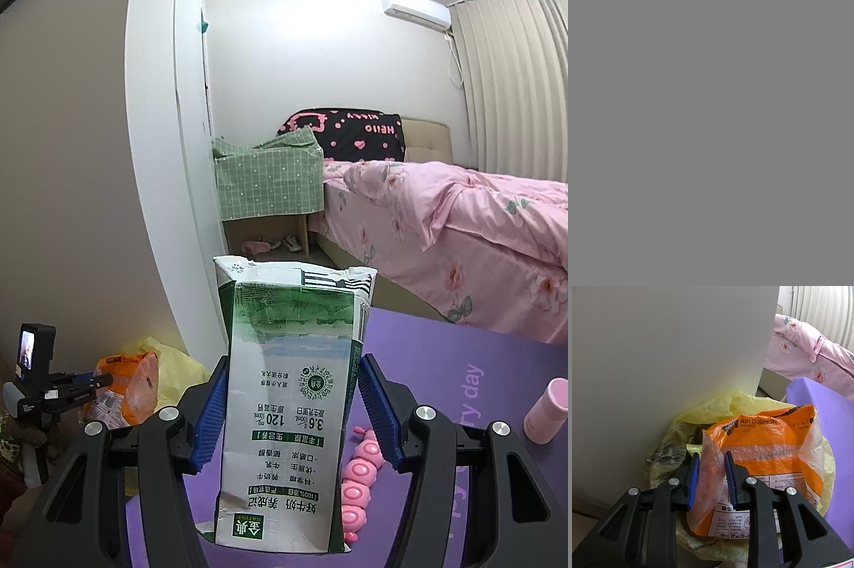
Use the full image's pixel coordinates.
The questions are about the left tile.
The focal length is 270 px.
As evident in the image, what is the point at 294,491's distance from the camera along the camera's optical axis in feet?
0.262

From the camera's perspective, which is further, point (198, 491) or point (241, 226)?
point (241, 226)

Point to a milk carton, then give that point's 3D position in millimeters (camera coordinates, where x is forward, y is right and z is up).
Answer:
[292,380], at (95, 3, -36)

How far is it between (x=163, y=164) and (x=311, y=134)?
1.625 m

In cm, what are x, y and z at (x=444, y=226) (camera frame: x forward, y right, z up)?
(64.0, 44.0, 16.6)

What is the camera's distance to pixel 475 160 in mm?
2067

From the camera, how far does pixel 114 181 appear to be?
0.299 m

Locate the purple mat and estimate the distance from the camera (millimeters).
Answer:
(449, 350), 336 millimeters

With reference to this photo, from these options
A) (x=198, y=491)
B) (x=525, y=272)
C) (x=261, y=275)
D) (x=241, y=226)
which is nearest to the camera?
(x=261, y=275)

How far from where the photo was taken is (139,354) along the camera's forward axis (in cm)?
36.4

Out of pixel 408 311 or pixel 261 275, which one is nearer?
pixel 261 275

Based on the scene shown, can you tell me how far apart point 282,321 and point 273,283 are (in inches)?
0.62

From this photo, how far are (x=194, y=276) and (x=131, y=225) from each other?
0.985 ft

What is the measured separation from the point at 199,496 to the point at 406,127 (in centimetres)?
253.8

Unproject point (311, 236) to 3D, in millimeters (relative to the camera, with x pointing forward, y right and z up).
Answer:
(2060, 212, 363)

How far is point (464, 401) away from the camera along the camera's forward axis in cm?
25.5

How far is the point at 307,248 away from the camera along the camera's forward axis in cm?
196.0

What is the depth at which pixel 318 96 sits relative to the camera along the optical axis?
1785 millimetres

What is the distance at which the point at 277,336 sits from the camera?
102 millimetres
